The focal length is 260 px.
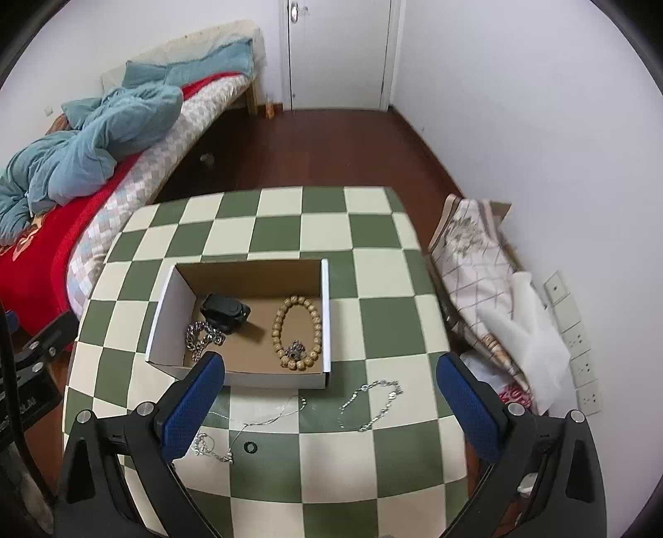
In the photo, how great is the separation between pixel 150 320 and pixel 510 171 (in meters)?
1.108

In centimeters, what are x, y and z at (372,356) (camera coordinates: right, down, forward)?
(4.8, 8.6, 28.0)

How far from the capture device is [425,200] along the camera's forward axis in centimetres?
117.3

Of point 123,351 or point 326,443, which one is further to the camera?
point 123,351

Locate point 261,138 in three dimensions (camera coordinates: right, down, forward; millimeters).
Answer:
(-477, -997, 1538)

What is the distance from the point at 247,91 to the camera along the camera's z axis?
1.600 m

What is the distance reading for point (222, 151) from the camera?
1439mm

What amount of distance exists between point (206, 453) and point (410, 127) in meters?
2.035

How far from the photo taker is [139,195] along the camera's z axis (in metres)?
0.492

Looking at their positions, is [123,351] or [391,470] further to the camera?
[123,351]

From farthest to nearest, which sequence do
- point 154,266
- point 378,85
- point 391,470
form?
point 378,85, point 154,266, point 391,470

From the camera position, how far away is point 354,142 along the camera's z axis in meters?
1.507

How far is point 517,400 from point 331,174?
1267 millimetres

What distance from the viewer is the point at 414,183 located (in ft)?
4.116

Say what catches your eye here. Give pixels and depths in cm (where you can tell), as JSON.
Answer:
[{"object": "silver chain bracelet", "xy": [373, 404]}, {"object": "green-and-cream checked table", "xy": [373, 268], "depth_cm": 35.0}, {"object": "thin silver necklace", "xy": [252, 423]}, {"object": "open cardboard box", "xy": [327, 314], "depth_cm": 22.8}, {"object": "small black ring", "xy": [250, 447]}, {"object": "wooden bead bracelet", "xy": [286, 314]}]

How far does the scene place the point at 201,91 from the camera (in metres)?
0.967

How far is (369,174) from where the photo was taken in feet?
4.192

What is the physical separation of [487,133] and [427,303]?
95.3 centimetres
